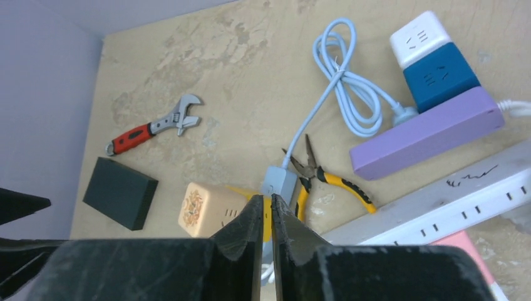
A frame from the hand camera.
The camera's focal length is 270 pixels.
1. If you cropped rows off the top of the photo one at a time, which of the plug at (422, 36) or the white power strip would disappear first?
The plug.
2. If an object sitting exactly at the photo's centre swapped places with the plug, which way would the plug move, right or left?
Left.
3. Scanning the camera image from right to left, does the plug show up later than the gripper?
No.
